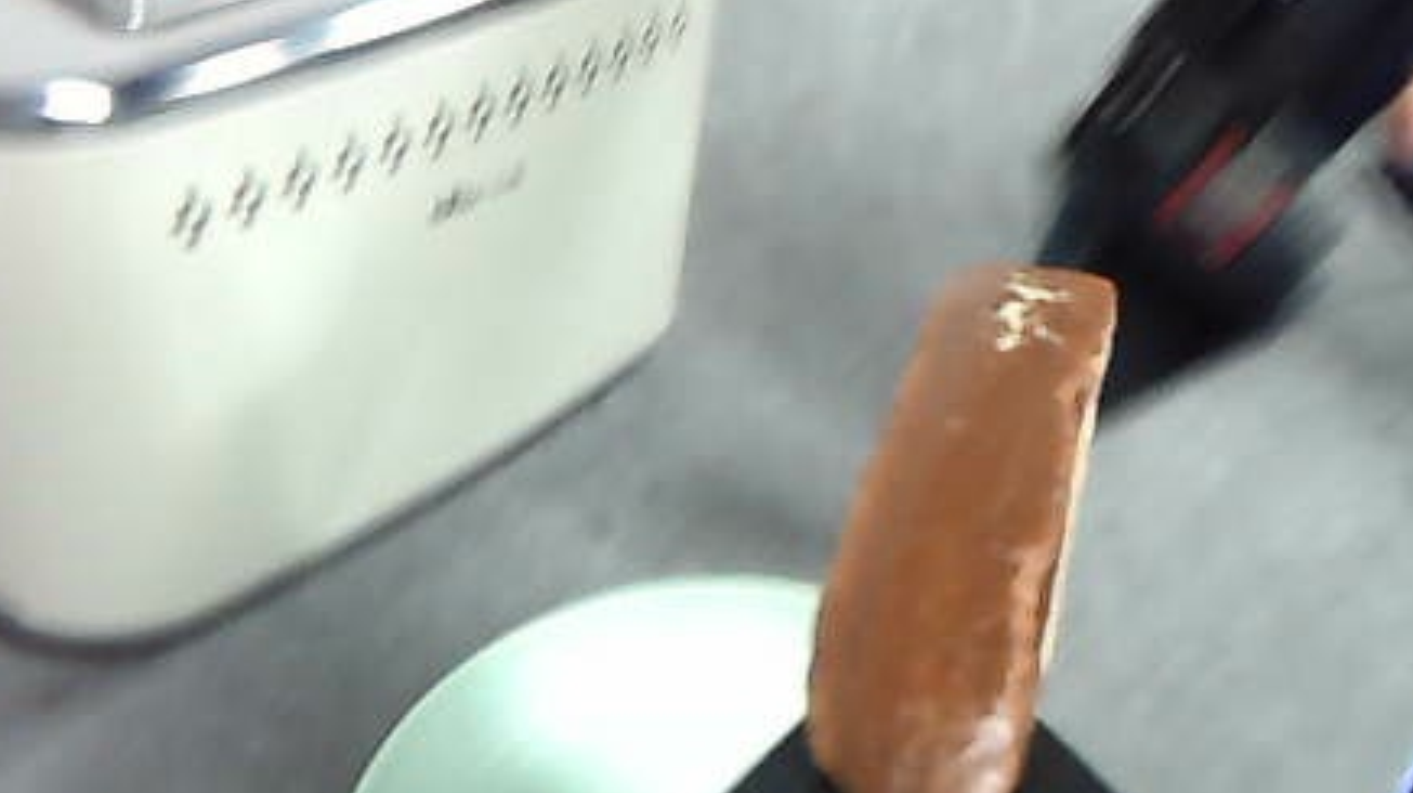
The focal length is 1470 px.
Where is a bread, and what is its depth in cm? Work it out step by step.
Pixel: (956, 593)
Edge pixels: (806, 719), (1028, 749)
Size in the image = √((1028 - 806)² + (749 - 719)²) = 224 px
Physical size ≈ 1.6 cm
Depth = focal length · physical size / size in the image = 1470 · 1.6 / 224 = 10.5 cm
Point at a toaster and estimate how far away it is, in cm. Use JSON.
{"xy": [248, 203], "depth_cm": 33.6}
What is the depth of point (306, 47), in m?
0.328
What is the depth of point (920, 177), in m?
0.685
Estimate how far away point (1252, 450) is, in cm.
58.4
